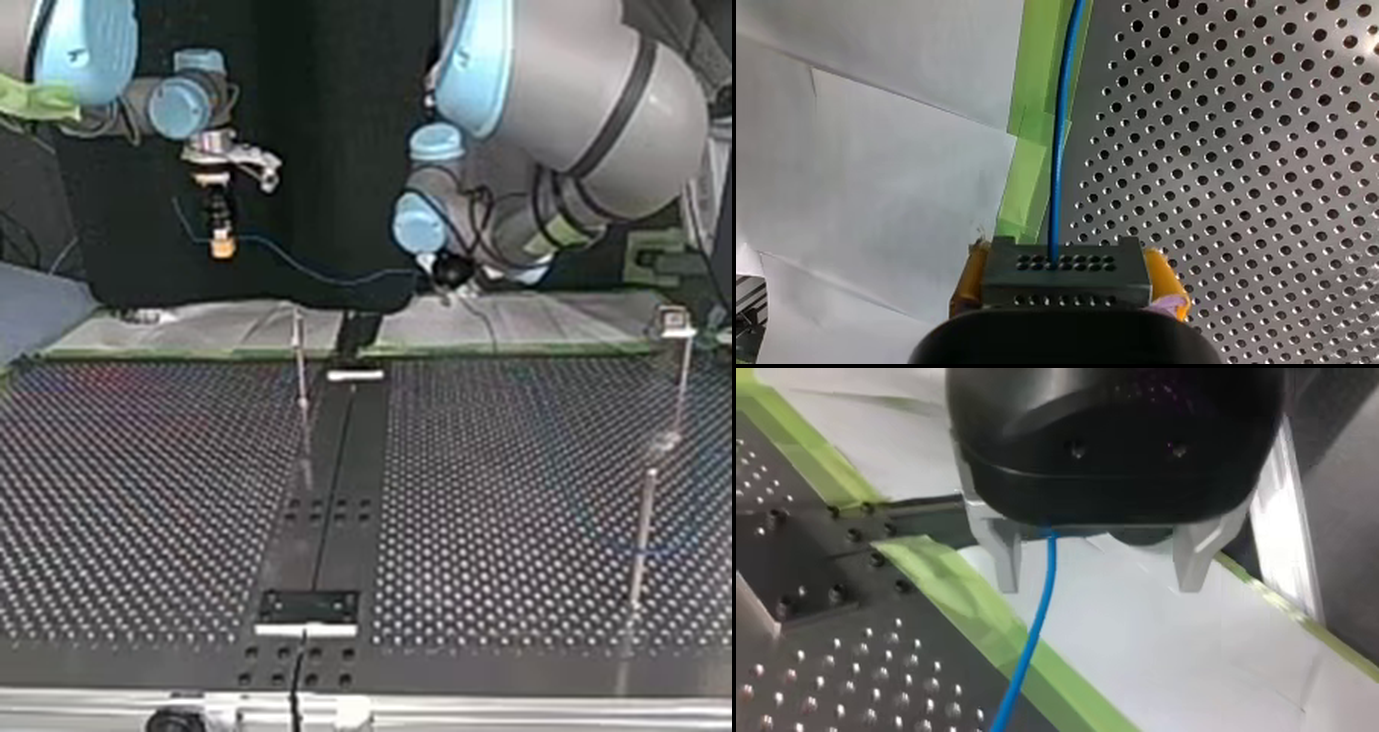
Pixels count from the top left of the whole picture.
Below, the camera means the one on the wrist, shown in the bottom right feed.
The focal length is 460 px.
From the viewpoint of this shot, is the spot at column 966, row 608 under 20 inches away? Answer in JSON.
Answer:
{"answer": true}
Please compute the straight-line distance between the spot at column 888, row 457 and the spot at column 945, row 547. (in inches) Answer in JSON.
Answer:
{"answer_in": 6.2}
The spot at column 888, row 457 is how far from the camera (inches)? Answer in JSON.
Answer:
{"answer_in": 18.2}
